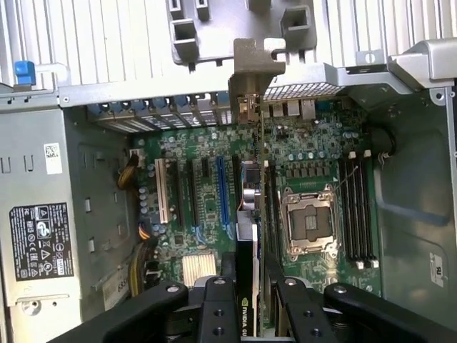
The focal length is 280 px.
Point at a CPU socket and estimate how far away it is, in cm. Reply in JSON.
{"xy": [308, 214], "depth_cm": 38.1}
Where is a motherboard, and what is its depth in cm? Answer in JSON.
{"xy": [318, 155], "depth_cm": 38.0}
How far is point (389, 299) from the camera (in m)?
0.378
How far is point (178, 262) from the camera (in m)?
0.387
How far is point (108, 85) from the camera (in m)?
0.232
